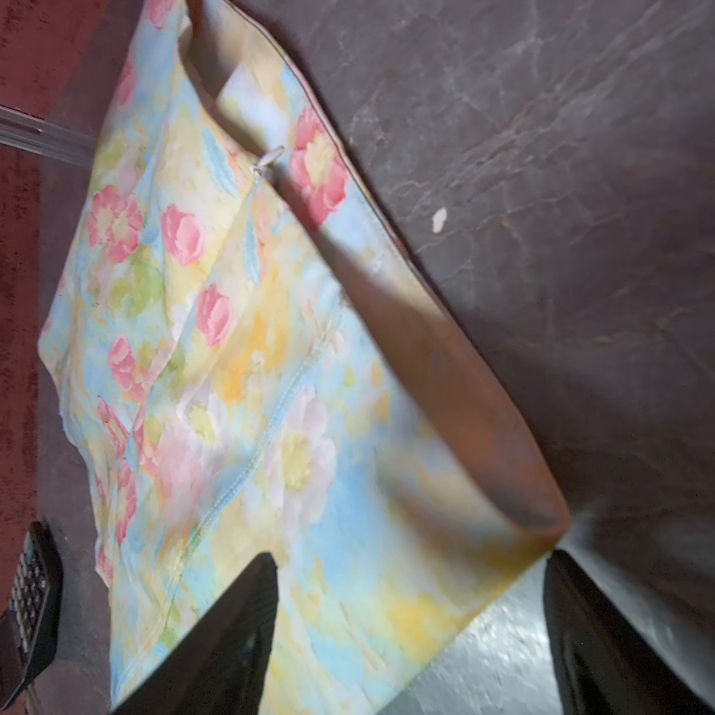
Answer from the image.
Give me the side offset to the cloth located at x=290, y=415, measured from the fingertips. Tell me briefly. Answer: Looks like 44 millimetres left.
How far must the jaws travel forward to reach the level of the cloth? Tell me briefly. Answer: I'd say 63 millimetres.
